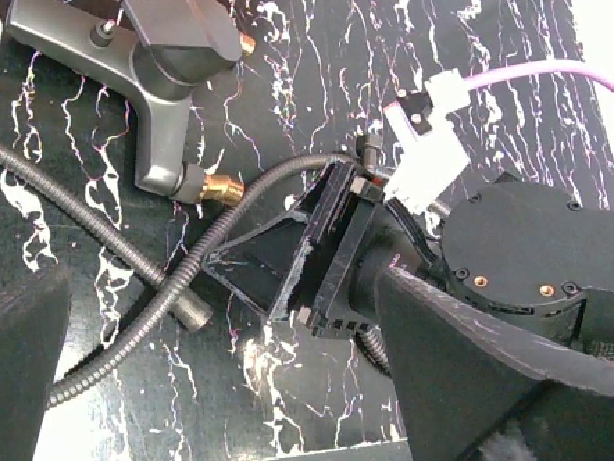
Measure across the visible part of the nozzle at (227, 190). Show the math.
Actual size ~ 3.2 cm
Endpoints: (203, 186), (244, 193)
Apparent size = sqrt((244 - 203)**2 + (193 - 186)**2) = 42 px
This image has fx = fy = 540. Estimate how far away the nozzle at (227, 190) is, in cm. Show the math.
Distance = focal length * actual size / apparent size = 540 * 3.2 / 42 = 41.1 cm
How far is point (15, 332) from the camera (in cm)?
11.1
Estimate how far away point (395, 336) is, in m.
0.135
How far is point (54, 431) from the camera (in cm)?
32.2
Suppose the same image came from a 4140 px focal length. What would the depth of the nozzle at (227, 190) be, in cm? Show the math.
Distance = focal length * actual size / apparent size = 4140 * 3.2 / 42 = 315.4 cm
